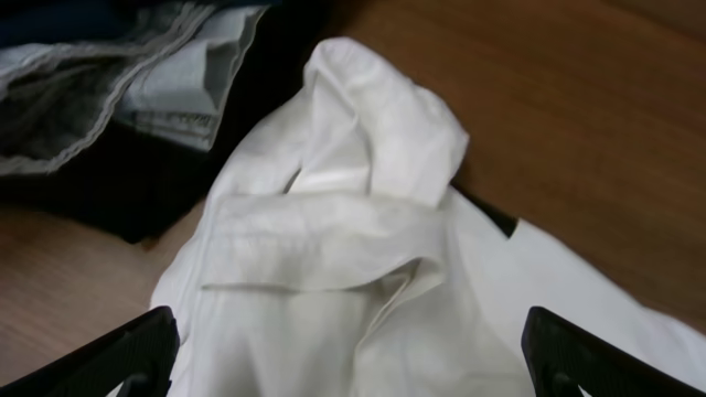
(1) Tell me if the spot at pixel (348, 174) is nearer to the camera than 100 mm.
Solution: nope
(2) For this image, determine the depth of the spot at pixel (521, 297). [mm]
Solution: 185 mm
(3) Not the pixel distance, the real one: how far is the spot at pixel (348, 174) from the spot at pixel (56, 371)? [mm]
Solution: 134 mm
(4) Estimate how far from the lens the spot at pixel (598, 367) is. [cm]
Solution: 6.8 cm
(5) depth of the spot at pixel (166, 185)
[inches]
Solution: 6.8 in
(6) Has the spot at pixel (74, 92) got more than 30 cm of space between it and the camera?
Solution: nope
